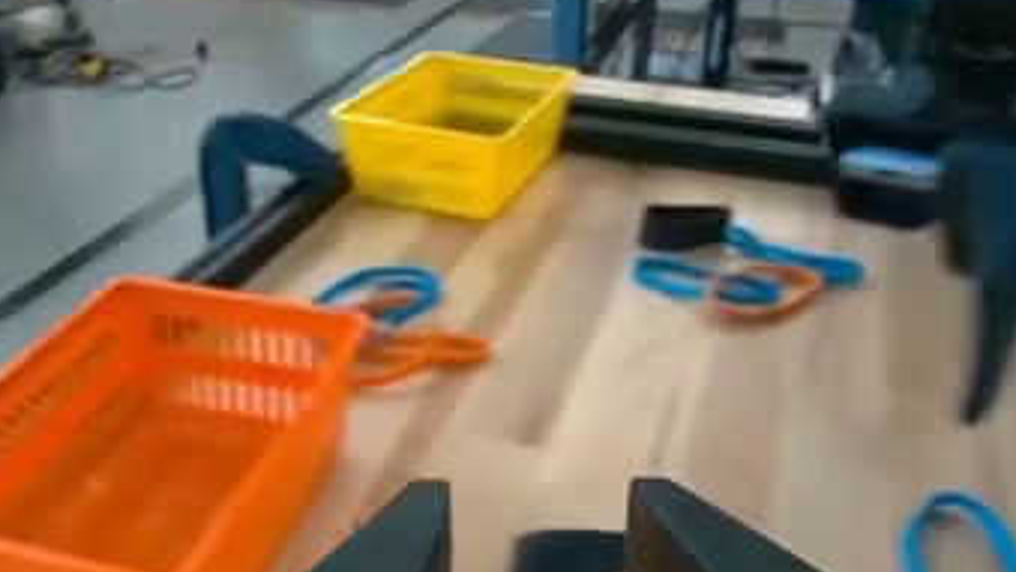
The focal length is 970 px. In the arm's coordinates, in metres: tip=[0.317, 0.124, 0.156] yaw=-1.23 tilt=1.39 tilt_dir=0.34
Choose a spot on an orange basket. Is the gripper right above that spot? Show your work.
Orange basket: at (85, 510)
Where the gripper would land: below the picture
Offset right in the picture ≈ -0.152 m
Offset up in the picture ≈ 0.197 m
Picture right, in the arm's axes = (cos(yaw), sin(yaw)) = (cos(-1.23), sin(-1.23)) = (0.334, -0.942)
Picture up, in the arm's axes = (-sin(yaw), cos(yaw)) = (0.942, 0.334)
Move = offset right * picture right + offset up * picture up = -0.152 * (0.334, -0.942) + 0.197 * (0.942, 0.334) = (0.135, 0.209) m
Target = tip + move = (0.317, 0.124) + (0.135, 0.209) = (0.452, 0.333) m
Distance to move = sqrt(0.135^2 + 0.209^2) = 0.249 m
Lined up (within 0.02 m)? 0.249 >= 0.02, so no
